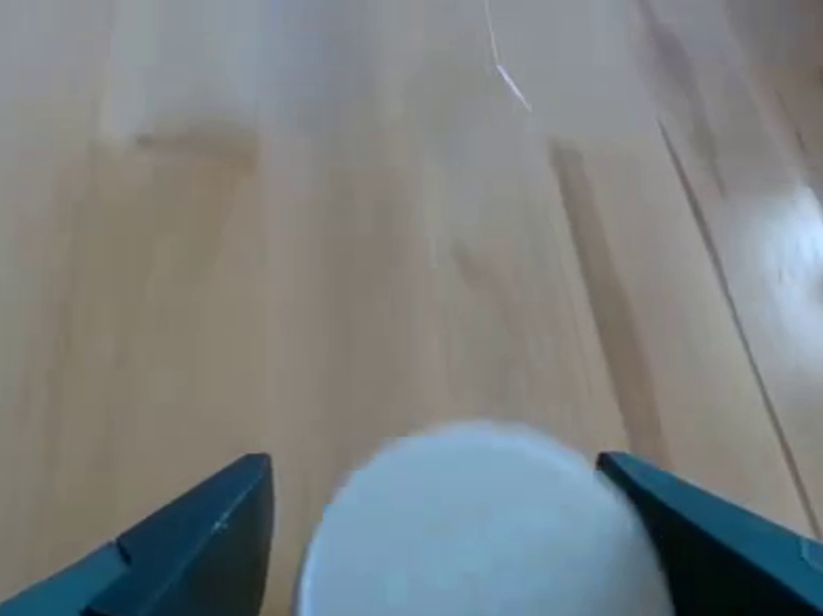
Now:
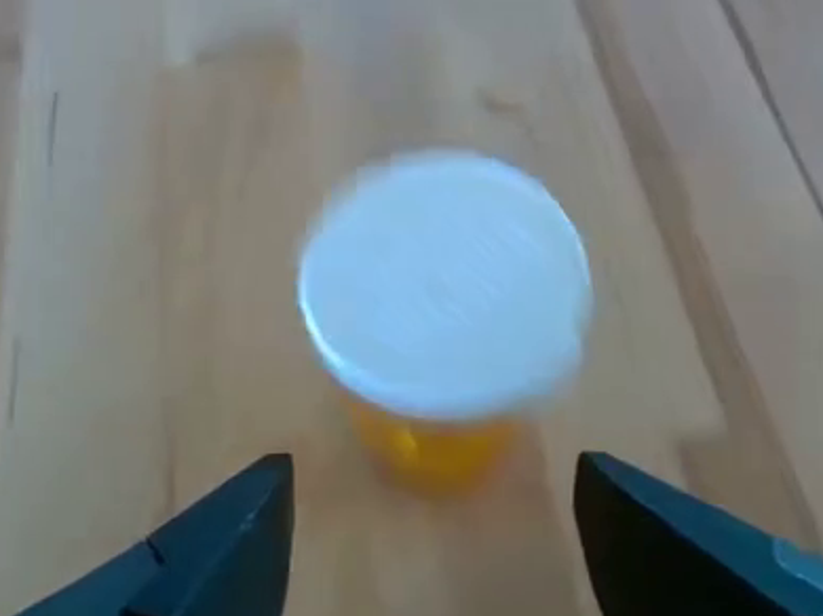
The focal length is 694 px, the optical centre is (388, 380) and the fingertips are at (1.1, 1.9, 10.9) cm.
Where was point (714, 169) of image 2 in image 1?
[679, 367]
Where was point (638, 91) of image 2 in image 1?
[611, 273]
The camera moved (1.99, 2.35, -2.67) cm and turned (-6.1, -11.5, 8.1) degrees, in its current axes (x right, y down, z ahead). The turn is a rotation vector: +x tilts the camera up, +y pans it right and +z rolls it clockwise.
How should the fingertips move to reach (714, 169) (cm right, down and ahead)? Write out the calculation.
Same point in image 1: (679, 367)
Lens distortion: small
With the camera's turn undone = (679, 367) rotated by (6.1, 11.5, -8.1) degrees = (854, 230)
Shift in x = 854 - 714 = 140 px
Pixels from centre = 854 - 388 = 466 px
Depth = (focal length * move right - pixels from centre * move ahead) / shift = (694 * 1.99 - 466 * (-2.67)) / 140 = (1381.06 - (-1244.22)) / 140 = 2625.28 / 140 = 18.8 cm
Right of the camera = (x - centre x) * depth / focal length = (714 - 388) * 18.8 / 694 = 8.8 cm
Down from the camera = (y - centre y) * depth / focal length = (169 - 380) * 18.8 / 694 = -5.7 cm
From the fingertips = (right, down, depth) - fingertips = (8.8, -5.7, 18.8) - (1.1, 1.9, 10.9) = (7.7, -7.6, 7.9) cm
Would the fingertips close on that exact spot? no
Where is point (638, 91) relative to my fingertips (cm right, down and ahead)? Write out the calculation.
Same point in image 1: (611, 273)
Lens distortion: small
With the camera's turn undone = (611, 273) rotated by (6.1, 11.5, -8.1) degrees = (760, 137)
Shift in x = 760 - 638 = 122 px
Pixels from centre = 760 - 388 = 372 px
Depth = (focal length * move right - pixels from centre * move ahead) / shift = (694 * 1.99 - 372 * (-2.67)) / 122 = (1381.06 - (-993.24)) / 122 = 2374.3 / 122 = 19.5 cm
Right of the camera ~ 7.1 cm
Down from the camera ~ -8.2 cm
From the fingertips = (right, down, depth) - fingertips = (7.1, -8.2, 19.5) - (1.1, 1.9, 10.9) = (6.0, -10.1, 8.6) cm
Would the fingertips close on that exact spot? no
